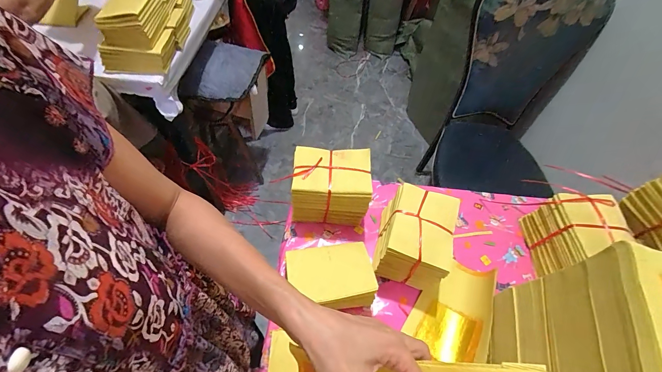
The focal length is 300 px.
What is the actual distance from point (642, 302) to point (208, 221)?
1.452ft

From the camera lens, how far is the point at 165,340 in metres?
0.26

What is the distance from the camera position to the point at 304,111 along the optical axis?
198.8 centimetres

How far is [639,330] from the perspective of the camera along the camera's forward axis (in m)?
0.28

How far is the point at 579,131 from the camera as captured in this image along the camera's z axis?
1.52 m

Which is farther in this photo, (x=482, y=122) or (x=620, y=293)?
(x=482, y=122)

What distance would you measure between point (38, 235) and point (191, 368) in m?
0.21

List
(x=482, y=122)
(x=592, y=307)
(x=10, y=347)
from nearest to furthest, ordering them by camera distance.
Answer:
(x=10, y=347), (x=592, y=307), (x=482, y=122)

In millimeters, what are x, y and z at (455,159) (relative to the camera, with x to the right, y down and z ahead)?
(651, -139, 1563)

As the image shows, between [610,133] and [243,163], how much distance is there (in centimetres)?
178.8

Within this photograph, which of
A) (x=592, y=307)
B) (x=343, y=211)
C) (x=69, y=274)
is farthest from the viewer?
(x=343, y=211)

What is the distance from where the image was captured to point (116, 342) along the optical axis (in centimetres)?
20.5

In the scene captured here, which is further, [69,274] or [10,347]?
[69,274]

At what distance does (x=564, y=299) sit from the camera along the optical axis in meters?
0.38

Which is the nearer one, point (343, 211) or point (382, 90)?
point (343, 211)

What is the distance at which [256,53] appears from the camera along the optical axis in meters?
1.19

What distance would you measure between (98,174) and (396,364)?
11.21 inches

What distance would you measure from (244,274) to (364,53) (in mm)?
2395

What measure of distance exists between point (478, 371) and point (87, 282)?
305 mm

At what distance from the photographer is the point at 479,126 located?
4.520ft

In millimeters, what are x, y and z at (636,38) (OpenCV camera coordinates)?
(1096, -528, 1072)

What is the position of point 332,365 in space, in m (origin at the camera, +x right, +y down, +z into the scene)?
(0.001, 0.140, 0.233)

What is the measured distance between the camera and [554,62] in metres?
1.15
